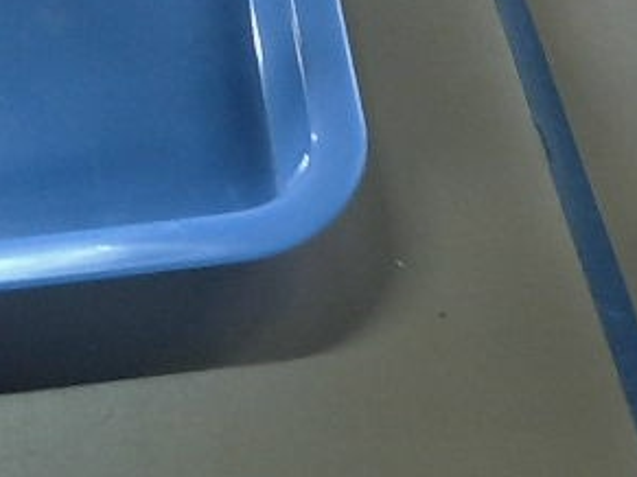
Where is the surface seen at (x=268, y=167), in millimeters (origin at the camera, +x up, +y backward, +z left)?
(21, -298, 15)

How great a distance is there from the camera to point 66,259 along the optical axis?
24.9cm

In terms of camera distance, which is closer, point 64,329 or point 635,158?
point 64,329

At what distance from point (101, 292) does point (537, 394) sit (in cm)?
12.1

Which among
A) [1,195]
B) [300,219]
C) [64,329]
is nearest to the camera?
[300,219]

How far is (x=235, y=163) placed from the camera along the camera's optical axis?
0.300 metres

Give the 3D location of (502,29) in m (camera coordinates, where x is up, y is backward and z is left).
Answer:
(0.068, -0.328, -0.059)

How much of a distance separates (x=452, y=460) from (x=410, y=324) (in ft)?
0.126

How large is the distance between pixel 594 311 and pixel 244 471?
0.104 metres

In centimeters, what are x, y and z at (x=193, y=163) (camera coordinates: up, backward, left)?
(2.3, -30.0, 3.7)

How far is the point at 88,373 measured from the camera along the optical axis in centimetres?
26.7

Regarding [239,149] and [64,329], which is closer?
[64,329]

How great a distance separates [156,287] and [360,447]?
7.2 centimetres

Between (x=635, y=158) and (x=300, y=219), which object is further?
(x=635, y=158)

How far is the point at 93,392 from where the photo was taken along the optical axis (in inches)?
10.41

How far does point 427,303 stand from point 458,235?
0.93 inches

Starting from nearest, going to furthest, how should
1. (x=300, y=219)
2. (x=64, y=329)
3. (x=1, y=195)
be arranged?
(x=300, y=219) < (x=64, y=329) < (x=1, y=195)

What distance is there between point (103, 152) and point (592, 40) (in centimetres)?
15.8

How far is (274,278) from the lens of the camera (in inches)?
11.08

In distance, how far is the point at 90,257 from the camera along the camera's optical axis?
0.249 m

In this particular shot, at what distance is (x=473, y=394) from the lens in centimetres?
26.5

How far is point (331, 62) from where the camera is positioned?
27.7 cm

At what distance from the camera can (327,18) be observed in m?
0.285
